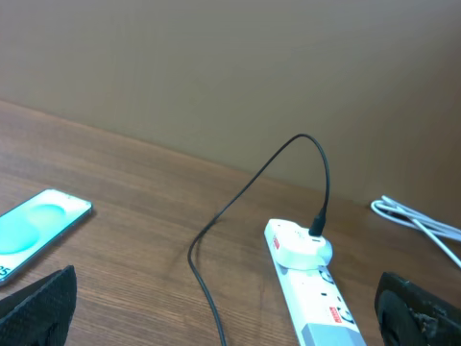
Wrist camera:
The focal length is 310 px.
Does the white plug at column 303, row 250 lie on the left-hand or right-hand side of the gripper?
right

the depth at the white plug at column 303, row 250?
approx. 36.2 centimeters

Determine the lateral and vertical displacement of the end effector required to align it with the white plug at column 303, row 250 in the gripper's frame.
8.7 centimeters right, 16.2 centimeters down

